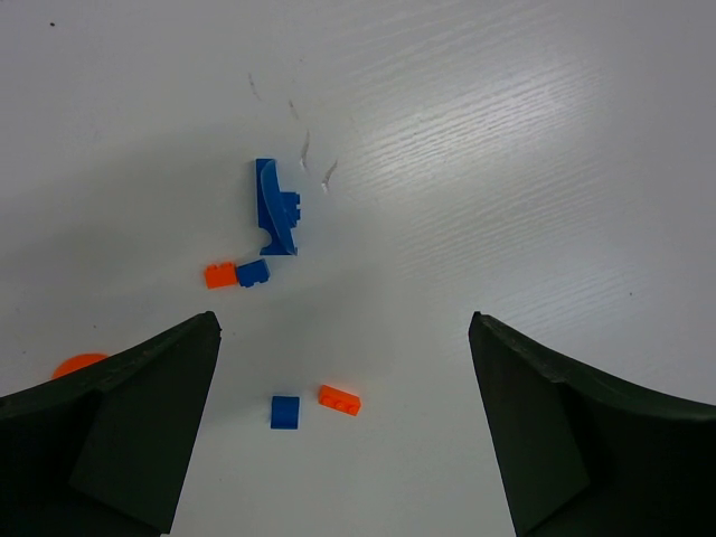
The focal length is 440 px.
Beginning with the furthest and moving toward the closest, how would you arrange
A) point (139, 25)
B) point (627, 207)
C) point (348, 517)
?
point (348, 517), point (627, 207), point (139, 25)

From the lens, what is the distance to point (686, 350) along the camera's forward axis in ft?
0.916

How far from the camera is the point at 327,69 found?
0.717ft

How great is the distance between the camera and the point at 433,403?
0.872 ft

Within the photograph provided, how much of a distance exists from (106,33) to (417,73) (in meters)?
0.150

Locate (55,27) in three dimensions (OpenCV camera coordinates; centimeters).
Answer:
(-14.2, -11.2, 20.1)

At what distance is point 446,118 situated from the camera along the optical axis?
230 millimetres

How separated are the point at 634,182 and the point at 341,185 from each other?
0.169 meters

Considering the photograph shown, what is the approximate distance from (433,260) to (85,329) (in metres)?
0.192

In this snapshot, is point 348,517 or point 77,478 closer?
point 77,478

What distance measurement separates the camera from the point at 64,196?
217mm

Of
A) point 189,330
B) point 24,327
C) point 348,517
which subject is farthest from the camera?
point 348,517

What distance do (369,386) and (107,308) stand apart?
0.493 ft

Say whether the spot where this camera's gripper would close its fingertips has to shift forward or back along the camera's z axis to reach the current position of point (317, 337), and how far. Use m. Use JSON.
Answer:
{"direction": "forward", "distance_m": 0.099}

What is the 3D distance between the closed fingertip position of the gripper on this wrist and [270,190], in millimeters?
84

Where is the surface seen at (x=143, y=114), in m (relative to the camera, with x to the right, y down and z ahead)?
(-0.107, -0.076, 0.213)

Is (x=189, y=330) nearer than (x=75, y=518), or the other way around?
(x=75, y=518)

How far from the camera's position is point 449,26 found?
221 millimetres

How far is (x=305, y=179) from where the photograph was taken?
0.229 metres

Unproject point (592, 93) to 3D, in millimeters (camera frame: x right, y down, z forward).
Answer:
(125, -96, 237)

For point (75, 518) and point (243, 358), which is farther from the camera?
point (243, 358)

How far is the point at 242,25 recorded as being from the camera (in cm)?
21.0

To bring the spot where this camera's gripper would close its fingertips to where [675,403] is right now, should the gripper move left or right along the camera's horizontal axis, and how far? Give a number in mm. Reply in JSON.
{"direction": "right", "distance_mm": 60}

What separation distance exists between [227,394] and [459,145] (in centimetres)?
18.9

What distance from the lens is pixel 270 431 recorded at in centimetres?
25.8

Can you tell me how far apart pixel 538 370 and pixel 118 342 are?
222 millimetres

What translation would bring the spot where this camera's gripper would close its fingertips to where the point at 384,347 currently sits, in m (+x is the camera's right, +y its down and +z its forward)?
(0.019, 0.027, 0.105)
